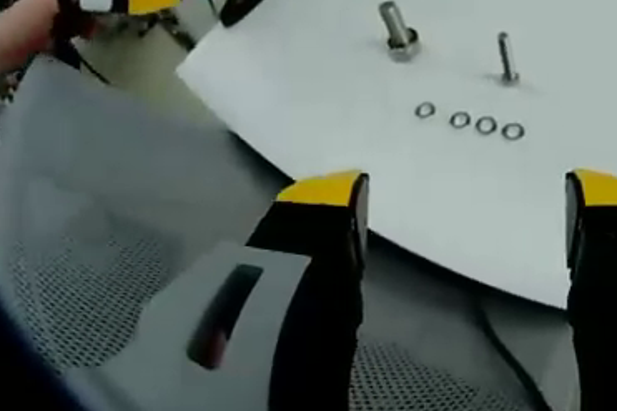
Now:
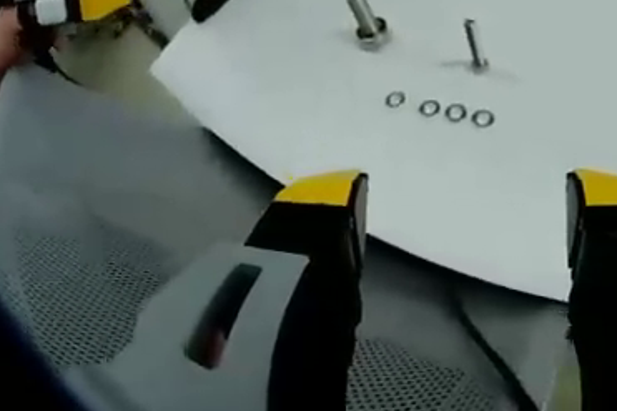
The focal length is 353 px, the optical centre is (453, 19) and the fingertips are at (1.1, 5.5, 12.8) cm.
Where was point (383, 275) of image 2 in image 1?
[407, 285]
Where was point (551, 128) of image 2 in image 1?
[579, 142]
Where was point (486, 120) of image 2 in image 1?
[516, 133]
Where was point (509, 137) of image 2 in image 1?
[538, 149]
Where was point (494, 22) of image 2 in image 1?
[525, 34]
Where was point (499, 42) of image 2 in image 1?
[531, 54]
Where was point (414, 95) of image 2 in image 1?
[445, 107]
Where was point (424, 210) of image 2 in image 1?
[451, 221]
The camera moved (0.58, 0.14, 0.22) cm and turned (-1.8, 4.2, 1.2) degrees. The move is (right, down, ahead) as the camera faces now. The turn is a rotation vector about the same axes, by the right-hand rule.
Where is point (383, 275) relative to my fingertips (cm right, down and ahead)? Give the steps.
In image 1: (407, 285)
Lens distortion: too large to triangulate
Depth by eye: about 20.8 cm
Right of the camera: about -5.3 cm
Down from the camera: about 19.1 cm
Offset = (right, down, depth) - fingertips = (-5.3, 19.1, 20.8) - (1.1, 5.5, 12.8) = (-6.4, 13.6, 8.0) cm
Between the fingers? no
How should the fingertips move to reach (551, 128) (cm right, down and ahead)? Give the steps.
In image 1: (579, 142)
Lens distortion: too large to triangulate
Depth by eye: about 26.9 cm
Right of the camera: about 7.9 cm
Down from the camera: about 8.9 cm
Offset = (right, down, depth) - fingertips = (7.9, 8.9, 26.9) - (1.1, 5.5, 12.8) = (6.8, 3.4, 14.1) cm
Between the fingers? no
